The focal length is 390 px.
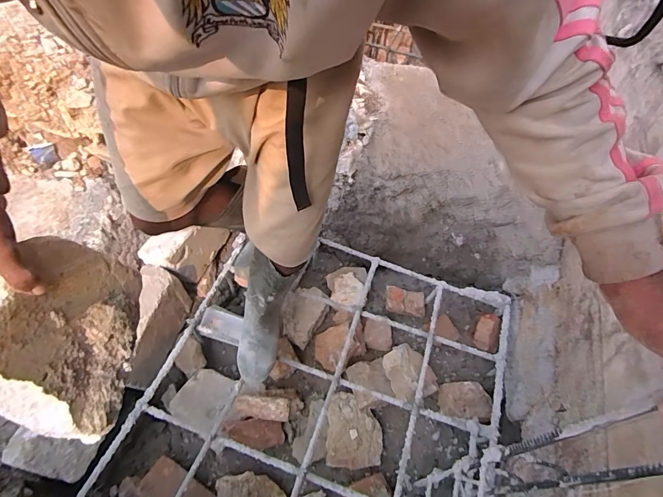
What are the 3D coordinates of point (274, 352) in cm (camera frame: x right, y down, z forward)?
(-15.6, 28.2, 104.8)

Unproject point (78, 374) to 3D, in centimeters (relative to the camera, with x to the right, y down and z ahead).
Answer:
(-31.1, 15.5, 47.3)

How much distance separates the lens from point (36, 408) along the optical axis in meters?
0.46

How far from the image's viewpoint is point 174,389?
45.40 inches

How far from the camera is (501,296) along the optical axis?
120.1 centimetres

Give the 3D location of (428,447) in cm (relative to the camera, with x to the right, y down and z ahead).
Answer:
(28.3, 58.3, 112.8)

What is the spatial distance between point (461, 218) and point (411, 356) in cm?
50.6

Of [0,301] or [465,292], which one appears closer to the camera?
[0,301]

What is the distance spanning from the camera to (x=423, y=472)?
1094 millimetres

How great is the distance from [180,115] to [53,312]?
0.31 m

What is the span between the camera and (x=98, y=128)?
1.10 m

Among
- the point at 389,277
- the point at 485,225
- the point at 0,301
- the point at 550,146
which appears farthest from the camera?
the point at 389,277

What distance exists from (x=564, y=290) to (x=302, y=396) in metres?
0.82

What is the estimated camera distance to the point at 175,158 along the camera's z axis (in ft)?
1.96

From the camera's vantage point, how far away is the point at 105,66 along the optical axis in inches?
20.00

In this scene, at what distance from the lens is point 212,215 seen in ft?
2.69

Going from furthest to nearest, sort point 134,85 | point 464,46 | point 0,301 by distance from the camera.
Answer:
point 134,85, point 0,301, point 464,46

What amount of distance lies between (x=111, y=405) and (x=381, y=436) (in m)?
0.81

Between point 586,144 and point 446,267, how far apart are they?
1.11 m

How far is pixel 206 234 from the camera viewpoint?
1.34 meters

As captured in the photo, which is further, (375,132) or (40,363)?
(375,132)

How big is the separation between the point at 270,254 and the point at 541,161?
475 mm

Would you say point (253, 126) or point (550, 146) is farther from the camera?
point (253, 126)
